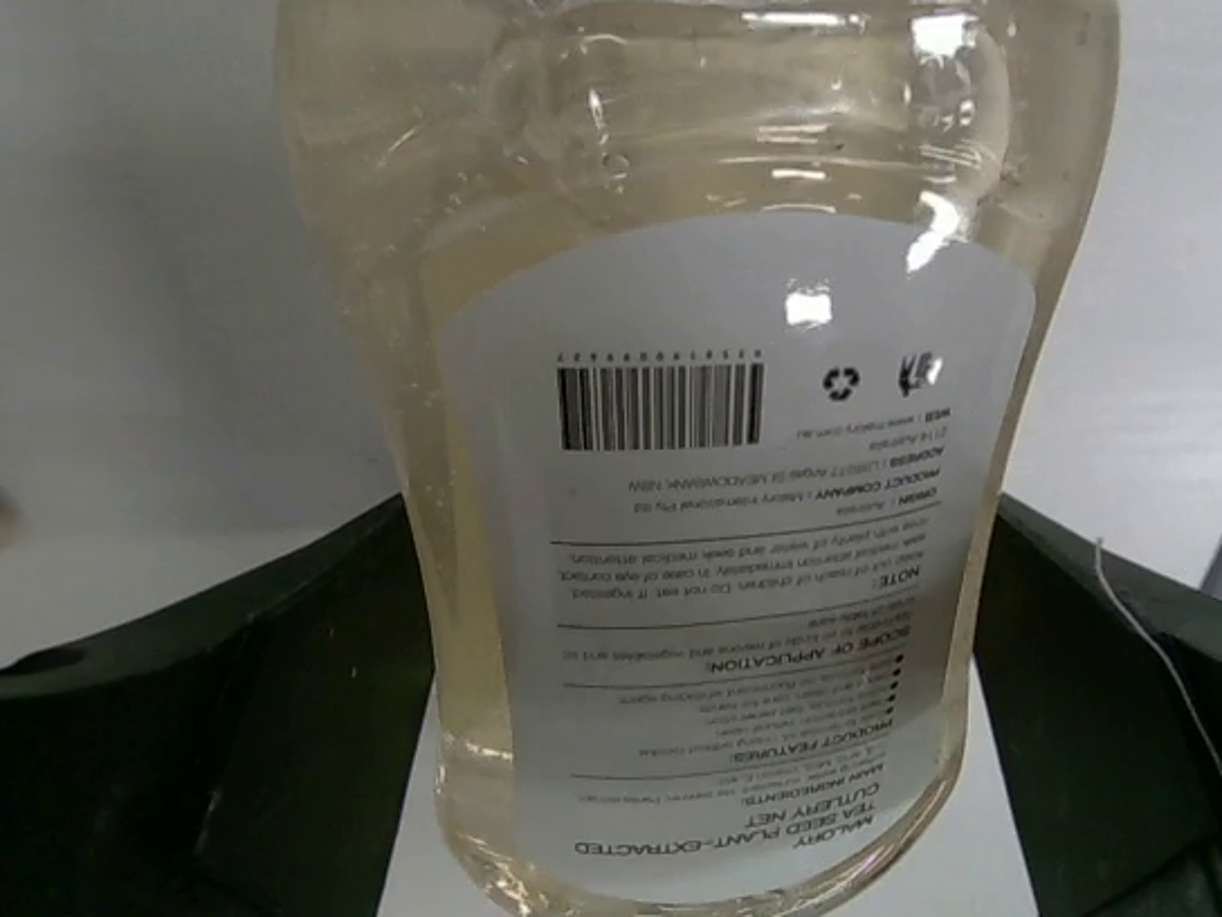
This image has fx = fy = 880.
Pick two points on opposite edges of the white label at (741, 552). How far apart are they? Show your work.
True size ≈ 6.0 cm
Endpoints: (498, 591), (975, 516)
Size in the image = √((975 - 498)² + (591 - 516)²) = 483 px
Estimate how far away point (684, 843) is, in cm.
12.0
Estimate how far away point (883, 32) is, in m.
0.13
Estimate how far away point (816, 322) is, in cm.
9.2
